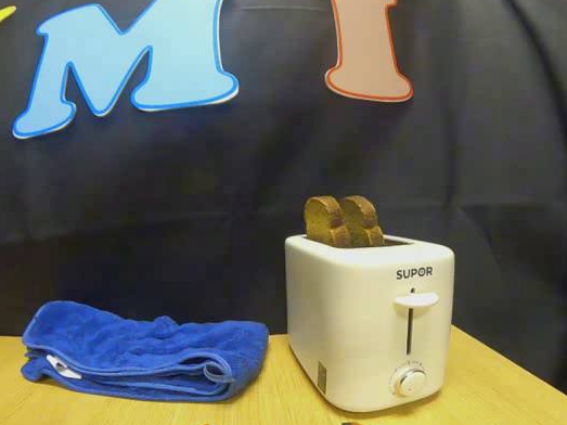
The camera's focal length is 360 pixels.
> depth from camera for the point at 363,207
About 36.1 cm.
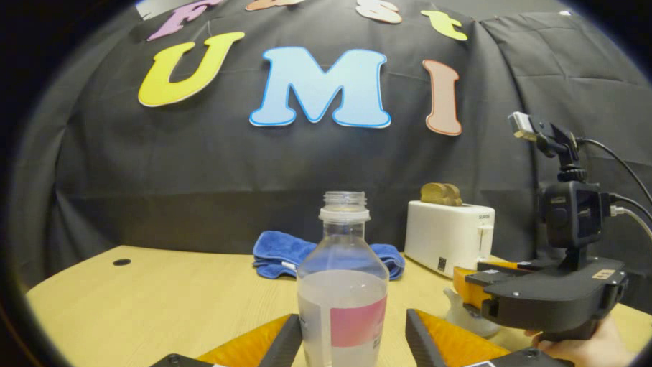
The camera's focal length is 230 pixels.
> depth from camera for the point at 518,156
About 58.8 cm.
